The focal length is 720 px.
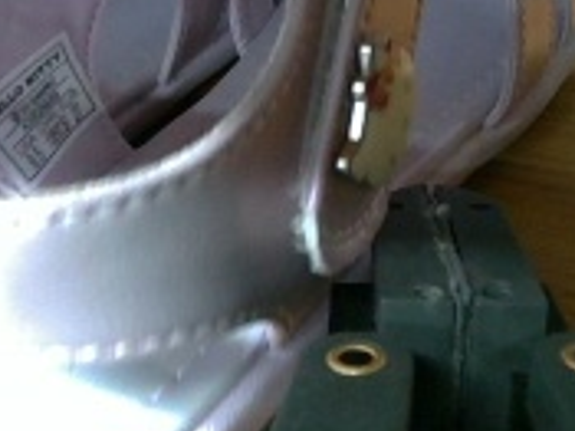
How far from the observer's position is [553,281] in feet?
0.382

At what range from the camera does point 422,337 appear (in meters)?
0.075

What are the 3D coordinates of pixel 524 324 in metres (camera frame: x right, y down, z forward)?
(0.025, 0.011, 0.073)

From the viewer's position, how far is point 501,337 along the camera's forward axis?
0.073m

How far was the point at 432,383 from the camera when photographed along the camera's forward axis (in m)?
0.076

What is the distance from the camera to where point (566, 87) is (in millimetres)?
149

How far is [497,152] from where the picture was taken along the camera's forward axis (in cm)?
13.7

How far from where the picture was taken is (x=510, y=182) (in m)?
0.132

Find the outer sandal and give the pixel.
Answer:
(165, 136)

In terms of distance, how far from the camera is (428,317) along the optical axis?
74 mm
